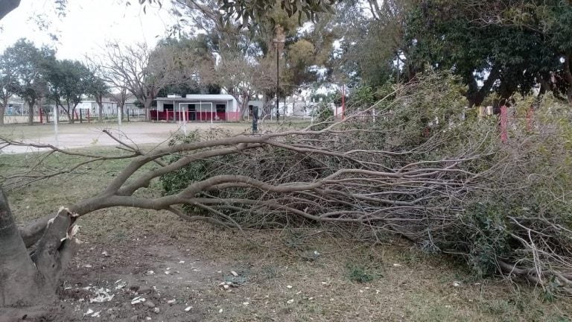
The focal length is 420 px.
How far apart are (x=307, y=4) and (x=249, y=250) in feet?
8.71

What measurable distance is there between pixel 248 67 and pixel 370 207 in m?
32.8

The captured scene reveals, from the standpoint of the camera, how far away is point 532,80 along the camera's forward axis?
644 inches

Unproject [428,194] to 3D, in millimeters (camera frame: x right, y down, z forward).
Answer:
(1437, 334, 4258)

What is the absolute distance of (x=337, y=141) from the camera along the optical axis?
483 centimetres

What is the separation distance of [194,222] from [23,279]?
2.63 meters

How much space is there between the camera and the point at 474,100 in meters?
17.7

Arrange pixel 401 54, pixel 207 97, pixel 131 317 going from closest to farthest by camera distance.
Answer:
pixel 131 317
pixel 401 54
pixel 207 97

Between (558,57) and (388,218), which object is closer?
(388,218)

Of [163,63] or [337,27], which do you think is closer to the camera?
[337,27]

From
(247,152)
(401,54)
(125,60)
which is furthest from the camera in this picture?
(125,60)

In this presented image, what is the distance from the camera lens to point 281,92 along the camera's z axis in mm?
40781

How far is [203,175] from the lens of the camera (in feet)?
17.4

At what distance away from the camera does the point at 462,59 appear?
14.3 meters

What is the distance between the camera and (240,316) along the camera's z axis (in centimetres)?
308

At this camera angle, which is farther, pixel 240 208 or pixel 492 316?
pixel 240 208

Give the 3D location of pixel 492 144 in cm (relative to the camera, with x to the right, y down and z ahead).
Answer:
(213, -17, 436)

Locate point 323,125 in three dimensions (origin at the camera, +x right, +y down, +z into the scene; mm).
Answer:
(468, -440, 5258)

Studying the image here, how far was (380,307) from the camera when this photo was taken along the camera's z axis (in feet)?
10.7

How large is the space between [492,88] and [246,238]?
1675 centimetres

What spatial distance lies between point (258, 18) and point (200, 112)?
1499 inches

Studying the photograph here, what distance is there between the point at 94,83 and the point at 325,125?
4000cm

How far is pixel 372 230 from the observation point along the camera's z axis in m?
4.47
